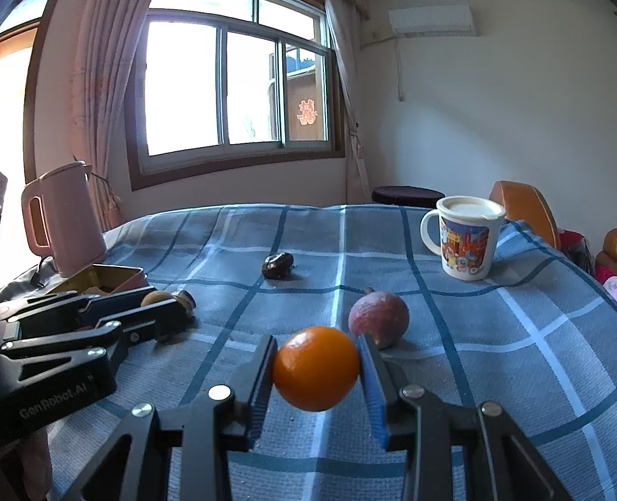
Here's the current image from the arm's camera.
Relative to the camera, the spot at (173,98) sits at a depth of 119 centimeters.
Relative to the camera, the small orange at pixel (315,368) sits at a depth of 10 centimeters.
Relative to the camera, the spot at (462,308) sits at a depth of 25 centimeters.
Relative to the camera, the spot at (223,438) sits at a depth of 6 centimeters.
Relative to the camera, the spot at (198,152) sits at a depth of 139 centimeters.
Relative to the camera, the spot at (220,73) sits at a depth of 134 centimeters.
